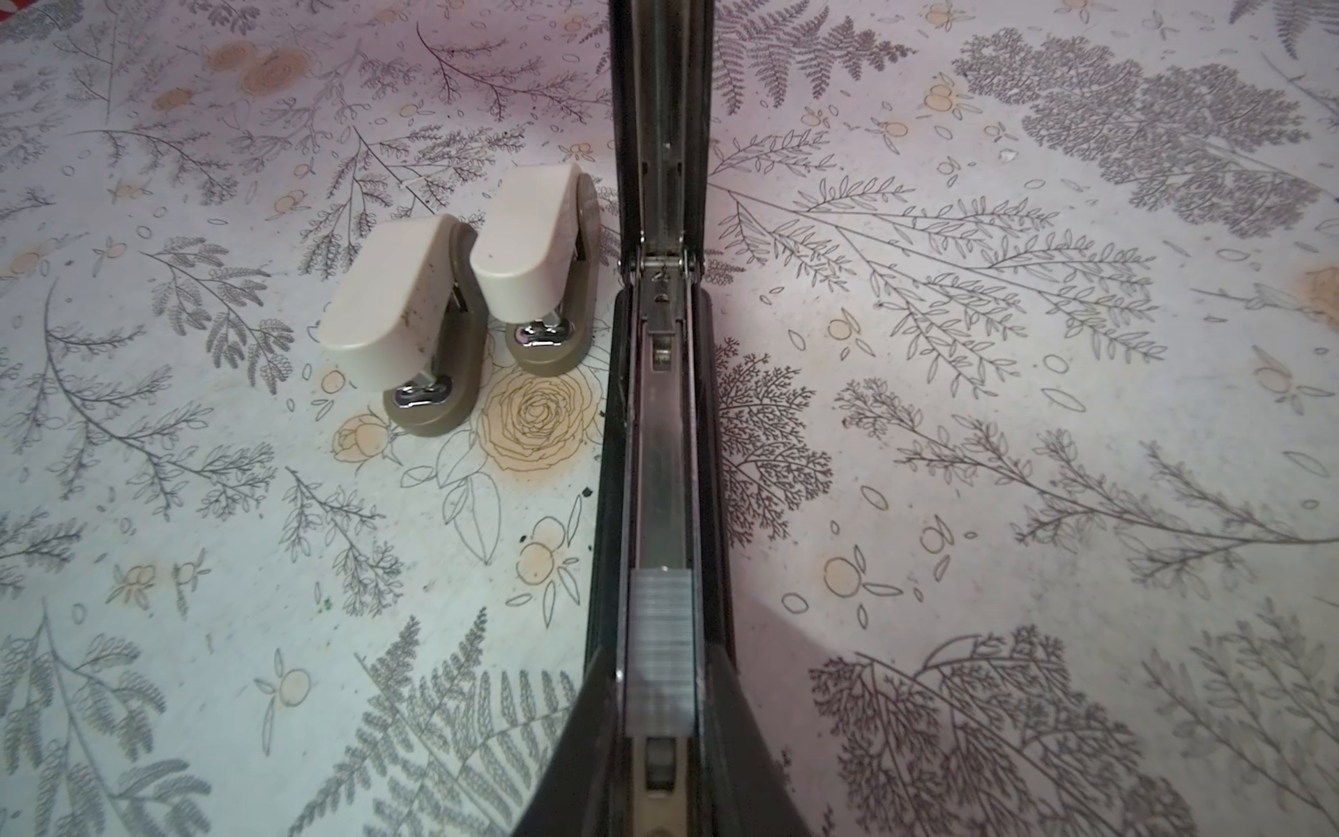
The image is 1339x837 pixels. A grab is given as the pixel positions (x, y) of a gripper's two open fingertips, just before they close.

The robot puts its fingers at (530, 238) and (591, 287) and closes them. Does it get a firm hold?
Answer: No

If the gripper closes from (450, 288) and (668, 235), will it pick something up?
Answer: No

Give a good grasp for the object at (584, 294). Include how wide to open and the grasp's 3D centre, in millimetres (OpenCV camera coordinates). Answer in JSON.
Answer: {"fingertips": [[487, 331], [602, 331]], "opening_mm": 38, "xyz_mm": [-37, -22, 149]}

